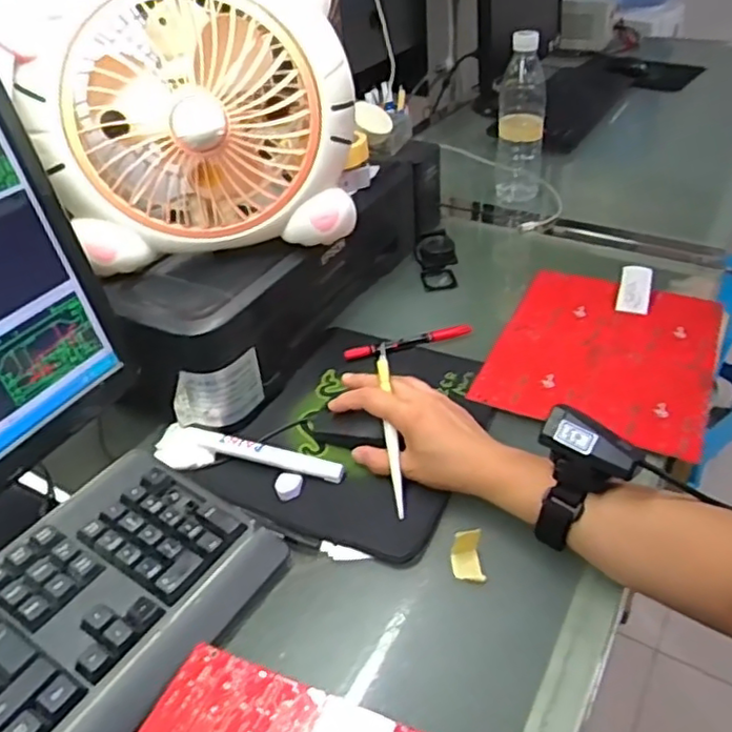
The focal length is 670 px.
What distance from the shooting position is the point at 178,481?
1.752 feet

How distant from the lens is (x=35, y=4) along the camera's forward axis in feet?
1.550

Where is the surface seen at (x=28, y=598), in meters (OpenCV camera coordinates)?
(-0.218, 0.151, 0.453)

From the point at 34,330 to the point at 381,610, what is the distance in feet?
1.048

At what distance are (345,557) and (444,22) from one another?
5.507 feet

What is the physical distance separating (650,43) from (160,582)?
2043 millimetres

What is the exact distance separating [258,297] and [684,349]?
1.378 ft

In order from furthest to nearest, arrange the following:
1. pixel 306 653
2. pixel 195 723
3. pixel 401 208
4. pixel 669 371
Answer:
pixel 401 208 → pixel 669 371 → pixel 306 653 → pixel 195 723

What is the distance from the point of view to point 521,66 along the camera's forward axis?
864mm

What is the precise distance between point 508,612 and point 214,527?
217 millimetres

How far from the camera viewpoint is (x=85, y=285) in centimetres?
52.6

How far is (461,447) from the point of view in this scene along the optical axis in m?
0.521

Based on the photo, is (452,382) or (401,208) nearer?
(452,382)

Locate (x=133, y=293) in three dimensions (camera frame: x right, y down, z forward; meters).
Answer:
(-0.198, -0.062, 0.582)

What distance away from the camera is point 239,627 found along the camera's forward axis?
45.6 cm

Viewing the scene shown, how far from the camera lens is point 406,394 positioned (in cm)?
55.3

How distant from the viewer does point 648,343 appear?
0.658 m

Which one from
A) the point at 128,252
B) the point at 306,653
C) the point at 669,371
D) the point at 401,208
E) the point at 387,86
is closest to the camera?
the point at 306,653

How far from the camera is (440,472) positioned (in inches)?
20.66

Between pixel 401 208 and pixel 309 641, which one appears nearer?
pixel 309 641

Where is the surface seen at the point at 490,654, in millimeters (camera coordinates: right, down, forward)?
(83, 189, 440)

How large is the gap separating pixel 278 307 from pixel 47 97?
0.799 feet

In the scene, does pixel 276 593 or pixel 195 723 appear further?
pixel 276 593
